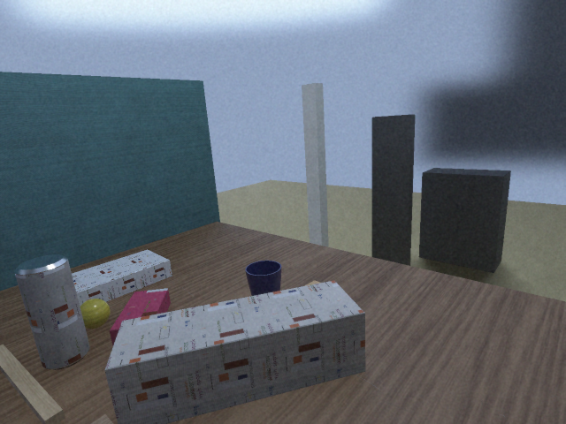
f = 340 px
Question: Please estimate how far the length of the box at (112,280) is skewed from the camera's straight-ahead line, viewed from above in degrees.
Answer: 45

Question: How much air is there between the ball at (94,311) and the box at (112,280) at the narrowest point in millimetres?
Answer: 45

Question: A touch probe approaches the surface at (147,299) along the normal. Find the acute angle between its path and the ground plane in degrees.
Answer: 90

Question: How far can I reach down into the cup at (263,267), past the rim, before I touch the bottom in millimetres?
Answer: 49

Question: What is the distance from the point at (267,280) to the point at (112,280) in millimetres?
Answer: 277

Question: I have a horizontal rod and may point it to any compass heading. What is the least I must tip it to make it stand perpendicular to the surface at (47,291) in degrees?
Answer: 0

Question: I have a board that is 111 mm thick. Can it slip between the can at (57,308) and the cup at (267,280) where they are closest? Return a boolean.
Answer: True

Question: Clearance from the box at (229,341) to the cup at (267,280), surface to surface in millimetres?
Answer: 86

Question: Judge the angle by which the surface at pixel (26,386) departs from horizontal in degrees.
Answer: 0

